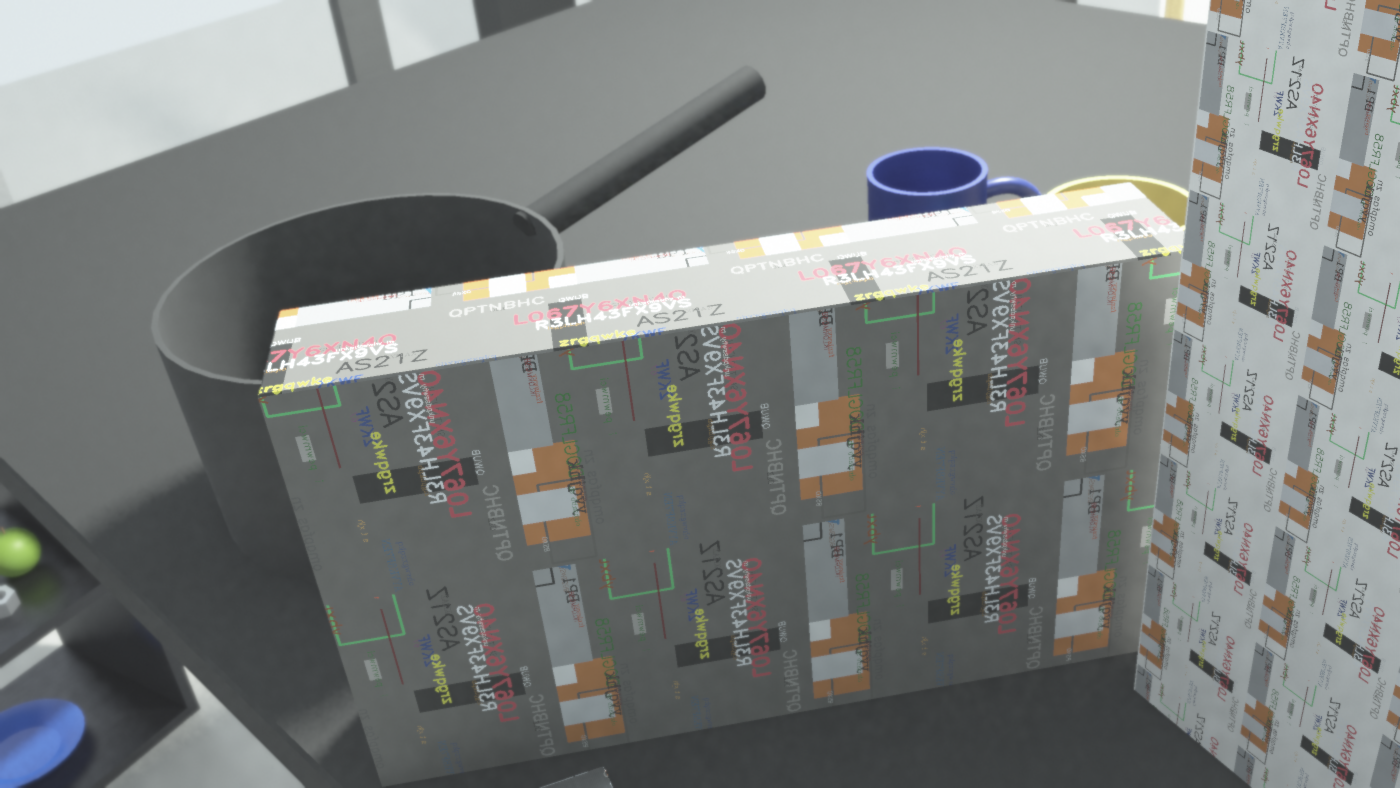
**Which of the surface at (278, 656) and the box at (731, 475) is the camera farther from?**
The surface at (278, 656) is further.

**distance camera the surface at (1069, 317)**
That's 45.9 cm.

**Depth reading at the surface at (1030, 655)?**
It's 54.1 cm away.

